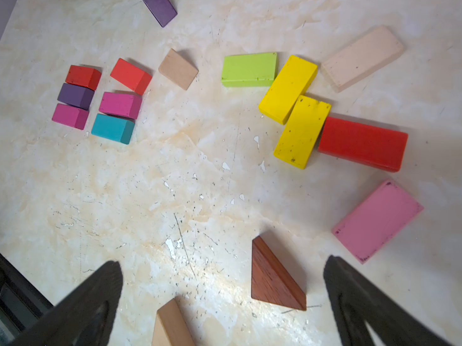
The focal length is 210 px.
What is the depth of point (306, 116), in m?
0.199
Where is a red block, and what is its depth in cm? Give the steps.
Pixel: (371, 146)
Edges: (358, 162), (367, 125)
Size in pixels = sqrt((367 - 358)^2 + (162 - 125)^2) = 38 px
Real size: about 3.1 cm
Depth = focal length * real size / size in pixels = 210 * 3.1 / 38 = 17.1 cm
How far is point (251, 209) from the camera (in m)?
0.216
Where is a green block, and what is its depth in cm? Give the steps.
Pixel: (247, 69)
Edges: (222, 70), (275, 69)
Size in pixels = sqrt((275 - 222)^2 + (70 - 69)^2) = 53 px
Real size: about 5.9 cm
Depth = focal length * real size / size in pixels = 210 * 5.9 / 53 = 23.4 cm
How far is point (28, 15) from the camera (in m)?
0.474
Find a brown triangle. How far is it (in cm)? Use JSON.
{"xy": [274, 287], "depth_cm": 16.7}
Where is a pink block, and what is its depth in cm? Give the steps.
Pixel: (388, 210)
Edges: (346, 247), (407, 192)
Size in pixels = sqrt((407 - 346)^2 + (247 - 192)^2) = 82 px
Real size: about 6.0 cm
Depth = focal length * real size / size in pixels = 210 * 6.0 / 82 = 15.4 cm
